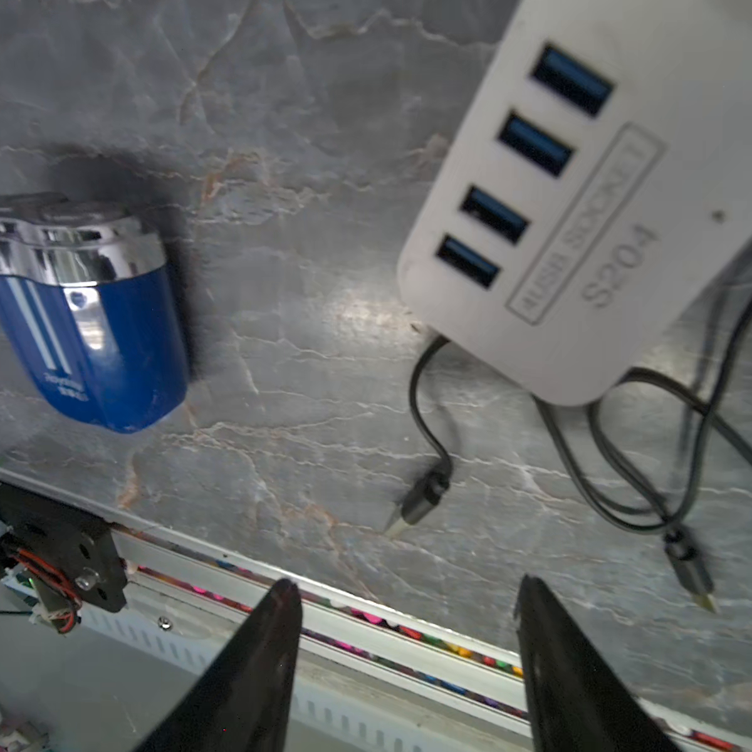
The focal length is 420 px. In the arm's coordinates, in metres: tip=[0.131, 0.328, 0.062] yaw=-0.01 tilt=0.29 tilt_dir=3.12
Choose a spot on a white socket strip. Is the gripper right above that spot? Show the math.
White socket strip: pixel (679, 163)
Where the gripper would land: (453, 454)
Offset right in the image ≈ 0.038 m
Offset up in the image ≈ 0.085 m
Image right, in the arm's axes = (cos(yaw), sin(yaw)) = (cos(-0.01), sin(-0.01)) = (1.000, -0.010)
Image up, in the arm's axes = (-sin(yaw), cos(yaw)) = (0.010, 1.000)
Move = offset right × image right + offset up × image up = 0.038 × (1.000, -0.010) + 0.085 × (0.010, 1.000) = (0.039, 0.085) m
New position = tip + move = (0.131, 0.328) + (0.039, 0.085) = (0.170, 0.413) m
Length of the move = √(0.039² + 0.085²) = 0.094 m
Lined up (within 0.02 m)? 0.094 ≥ 0.02, so no
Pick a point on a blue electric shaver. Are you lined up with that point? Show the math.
Blue electric shaver: pixel (79, 312)
Where the gripper would land: (453, 454)
Offset right in the image ≈ -0.103 m
Offset up in the image ≈ 0.047 m
Image right, in the arm's axes = (cos(yaw), sin(yaw)) = (cos(-0.01), sin(-0.01)) = (1.000, -0.010)
Image up, in the arm's axes = (-sin(yaw), cos(yaw)) = (0.010, 1.000)
Move = offset right × image right + offset up × image up = -0.103 × (1.000, -0.010) + 0.047 × (0.010, 1.000) = (-0.103, 0.048) m
New position = tip + move = (0.131, 0.328) + (-0.103, 0.048) = (0.028, 0.376) m
Length of the move = √((-0.103)² + 0.048²) = 0.114 m
Lined up (within 0.02 m)? 0.114 ≥ 0.02, so no
